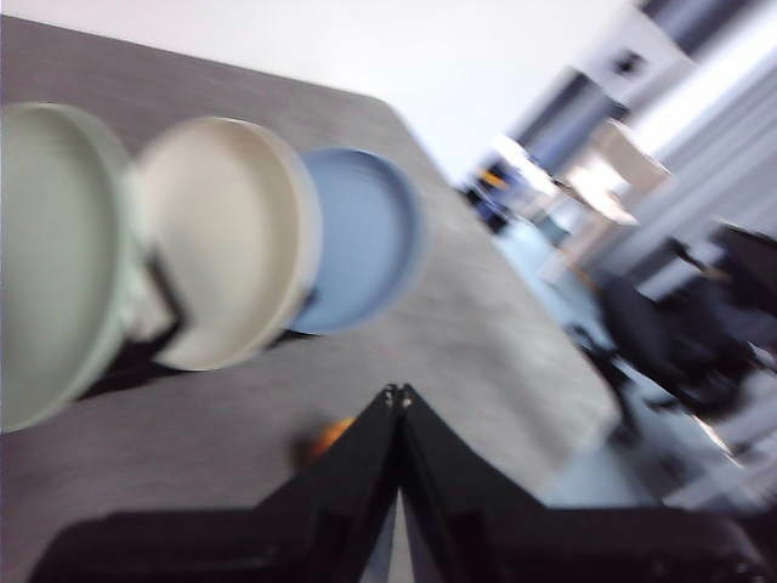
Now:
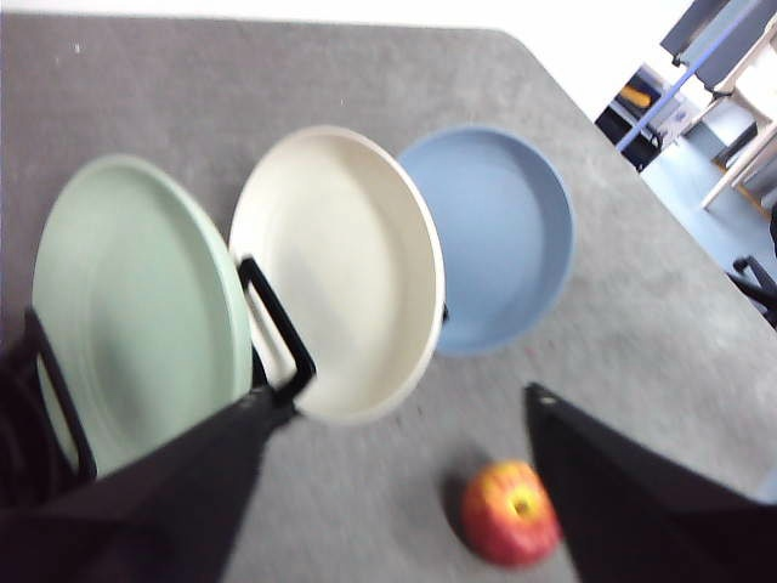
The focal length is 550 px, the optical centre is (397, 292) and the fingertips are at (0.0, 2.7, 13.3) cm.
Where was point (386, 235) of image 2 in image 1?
[266, 217]
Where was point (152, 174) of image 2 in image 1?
[70, 119]
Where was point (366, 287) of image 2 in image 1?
[245, 256]
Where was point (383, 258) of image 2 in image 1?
[263, 233]
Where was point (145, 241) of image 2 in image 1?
[50, 181]
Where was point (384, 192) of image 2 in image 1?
[271, 177]
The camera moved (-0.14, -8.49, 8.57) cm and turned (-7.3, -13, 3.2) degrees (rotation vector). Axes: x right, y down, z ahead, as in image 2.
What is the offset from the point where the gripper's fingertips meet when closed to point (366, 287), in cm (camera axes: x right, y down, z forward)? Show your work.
Same point in image 1: (245, 256)
Lens distortion: small
Corrected for the turn = (245, 256) rotated by (7.3, 13, -3.2) degrees = (369, 192)
Parallax in y = 192 − 287 = -95 px
Pixels from centre = 192 − 292 = -100 px
Depth = (focal length × move down − pixels from centre × move ahead) / parallax = (550 × (-8.49) − (-100) × 8.57) / (-95) = (-4669.5 − (-857)) / (-95) = -3812.5 / (-95) = 40.1 cm
Right of the camera = (x − centre x) × depth / focal length = (366 − 397) × 40.1 / 550 = -2.3 cm
Down from the camera = (y − centre y) × depth / focal length = (287 − 292) × 40.1 / 550 = -0.4 cm
Offset = (right, down, depth) − fingertips = (-2.3, -0.4, 40.1) − (0.0, 2.7, 13.3) = (-2.3, -3.1, 26.8) cm
Between the fingers? no
